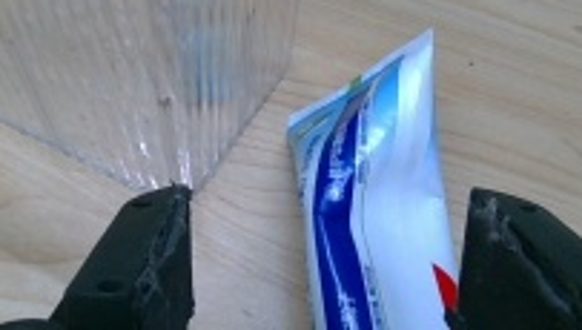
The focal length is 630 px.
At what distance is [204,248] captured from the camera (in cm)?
19.0

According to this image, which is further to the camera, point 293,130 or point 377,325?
point 293,130

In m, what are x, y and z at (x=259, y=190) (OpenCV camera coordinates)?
(-0.010, 0.009, 0.203)

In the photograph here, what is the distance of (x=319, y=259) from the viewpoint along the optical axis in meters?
0.151

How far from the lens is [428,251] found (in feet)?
0.538

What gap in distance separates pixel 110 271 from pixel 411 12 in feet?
0.687

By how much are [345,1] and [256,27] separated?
0.088m

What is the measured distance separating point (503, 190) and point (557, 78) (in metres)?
0.060

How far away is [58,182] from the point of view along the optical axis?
201 mm

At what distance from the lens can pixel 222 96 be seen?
181mm

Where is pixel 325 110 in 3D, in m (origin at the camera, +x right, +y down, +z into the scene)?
(0.011, -0.017, 0.204)

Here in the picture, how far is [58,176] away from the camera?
0.665 ft

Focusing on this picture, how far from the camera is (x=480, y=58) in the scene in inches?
9.65

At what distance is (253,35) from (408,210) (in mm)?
67

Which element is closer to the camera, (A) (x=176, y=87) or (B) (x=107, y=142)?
(A) (x=176, y=87)

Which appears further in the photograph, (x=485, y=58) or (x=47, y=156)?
(x=485, y=58)

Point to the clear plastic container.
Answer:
(104, 18)

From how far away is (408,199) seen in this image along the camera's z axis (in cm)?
17.1
